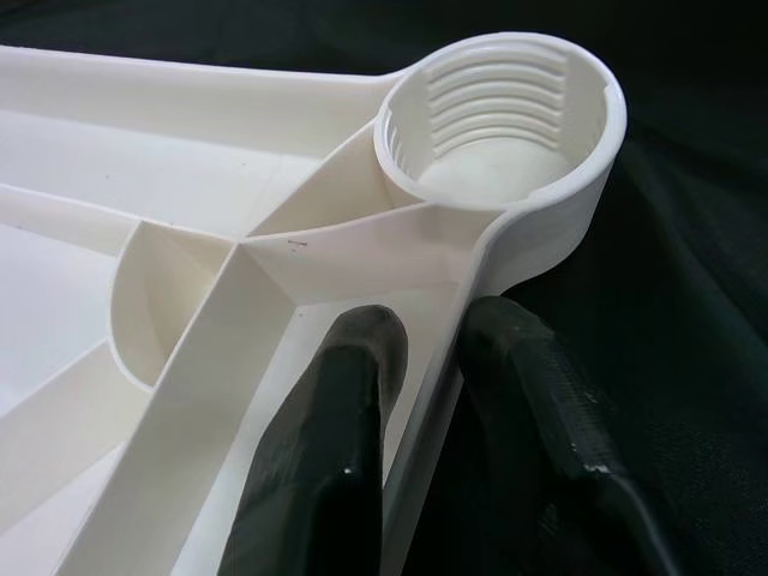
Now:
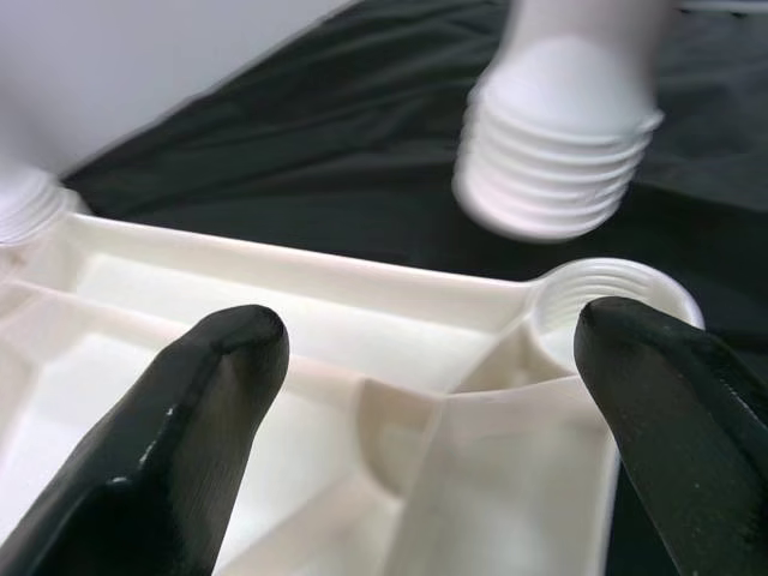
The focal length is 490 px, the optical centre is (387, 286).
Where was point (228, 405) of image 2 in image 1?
on the gripper
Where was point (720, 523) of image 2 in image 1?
on the gripper
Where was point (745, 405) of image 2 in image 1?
on the gripper
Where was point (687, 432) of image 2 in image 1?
on the gripper
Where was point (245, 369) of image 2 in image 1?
on the gripper
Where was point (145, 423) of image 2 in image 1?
on the gripper
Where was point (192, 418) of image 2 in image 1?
on the gripper
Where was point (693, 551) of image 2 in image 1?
on the gripper
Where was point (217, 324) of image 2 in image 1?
on the gripper
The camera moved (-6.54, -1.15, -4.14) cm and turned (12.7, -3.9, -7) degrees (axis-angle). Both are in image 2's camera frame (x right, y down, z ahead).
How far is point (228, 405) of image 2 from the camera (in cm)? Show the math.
In image 1: it moves with the camera, so can't triangulate
Depth: about 7.4 cm
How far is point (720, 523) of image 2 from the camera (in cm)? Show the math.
In image 1: it moves with the camera, so can't triangulate
Depth: about 6.3 cm
